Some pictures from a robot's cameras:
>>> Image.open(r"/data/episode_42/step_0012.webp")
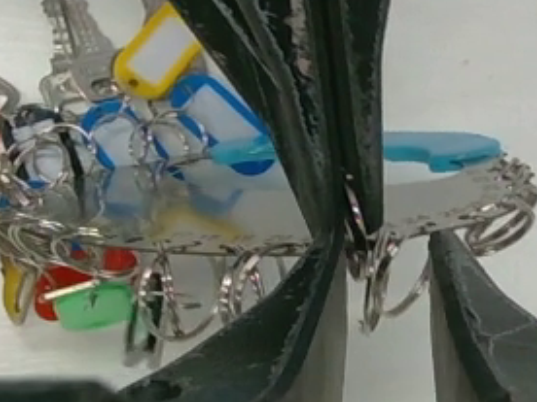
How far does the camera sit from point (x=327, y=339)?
About 117 mm from the camera.
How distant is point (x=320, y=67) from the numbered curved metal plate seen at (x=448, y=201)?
I'd say 56 mm.
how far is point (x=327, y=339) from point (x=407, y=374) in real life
roughly 194 mm
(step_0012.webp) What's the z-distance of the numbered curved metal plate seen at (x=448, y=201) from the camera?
172 mm, roughly.
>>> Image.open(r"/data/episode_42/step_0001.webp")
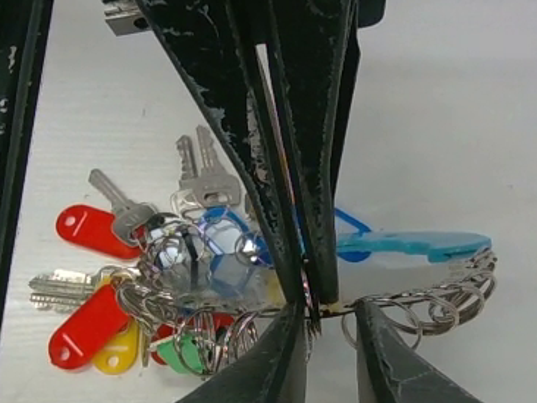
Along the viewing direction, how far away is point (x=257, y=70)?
The camera is 119 mm from point (x=257, y=70).
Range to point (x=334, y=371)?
Estimated at 276 mm.
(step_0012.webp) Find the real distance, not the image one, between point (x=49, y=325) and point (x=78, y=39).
Looks like 108 mm.
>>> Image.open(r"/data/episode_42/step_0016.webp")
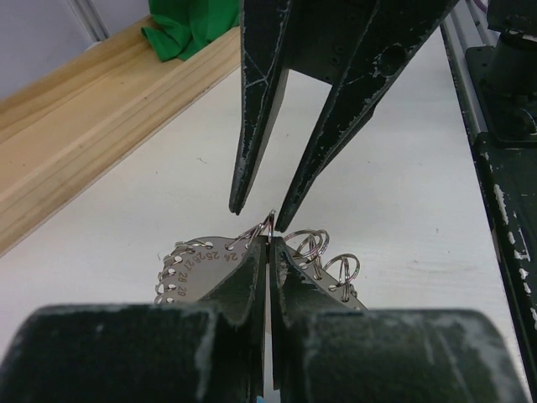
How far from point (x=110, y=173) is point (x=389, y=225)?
My estimate is 343 mm.
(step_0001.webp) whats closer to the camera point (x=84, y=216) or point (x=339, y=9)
Should be point (x=339, y=9).
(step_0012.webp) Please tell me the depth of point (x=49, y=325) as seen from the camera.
279 mm from the camera.
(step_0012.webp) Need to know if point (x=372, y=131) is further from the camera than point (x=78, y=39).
no
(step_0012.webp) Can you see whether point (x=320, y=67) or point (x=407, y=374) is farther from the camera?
That's point (x=407, y=374).
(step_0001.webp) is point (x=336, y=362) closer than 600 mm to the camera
yes
